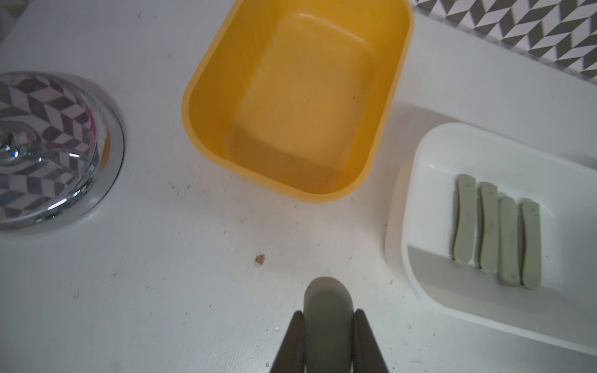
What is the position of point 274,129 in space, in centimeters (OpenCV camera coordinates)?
(-4.7, -7.6, 24.4)

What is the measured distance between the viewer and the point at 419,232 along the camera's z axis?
24.6 cm

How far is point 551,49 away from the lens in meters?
0.330

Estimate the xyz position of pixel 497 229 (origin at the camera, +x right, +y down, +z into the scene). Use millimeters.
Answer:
(217, 33, 251)

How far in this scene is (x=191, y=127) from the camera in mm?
175

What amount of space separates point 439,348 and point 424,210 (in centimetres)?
14.0

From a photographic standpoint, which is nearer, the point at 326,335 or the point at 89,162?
the point at 326,335

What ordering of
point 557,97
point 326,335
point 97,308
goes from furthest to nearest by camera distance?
point 557,97 > point 97,308 > point 326,335

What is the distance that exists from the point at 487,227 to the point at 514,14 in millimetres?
306

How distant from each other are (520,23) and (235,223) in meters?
0.488

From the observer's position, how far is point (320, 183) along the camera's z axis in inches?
9.42

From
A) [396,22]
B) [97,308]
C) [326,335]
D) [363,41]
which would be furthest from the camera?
[363,41]

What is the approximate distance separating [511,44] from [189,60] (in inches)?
19.23

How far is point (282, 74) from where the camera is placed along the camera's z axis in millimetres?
258

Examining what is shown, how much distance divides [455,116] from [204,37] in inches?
13.63

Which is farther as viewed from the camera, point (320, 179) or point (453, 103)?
point (453, 103)

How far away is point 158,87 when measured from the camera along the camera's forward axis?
246 millimetres

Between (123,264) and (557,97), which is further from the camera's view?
(557,97)

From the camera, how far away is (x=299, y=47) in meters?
0.267

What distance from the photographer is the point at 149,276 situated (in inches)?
8.16

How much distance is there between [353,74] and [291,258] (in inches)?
8.94

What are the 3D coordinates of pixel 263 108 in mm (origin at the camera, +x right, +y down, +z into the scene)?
(-61, -101, 247)

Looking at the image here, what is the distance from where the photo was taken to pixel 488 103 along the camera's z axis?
0.990ft
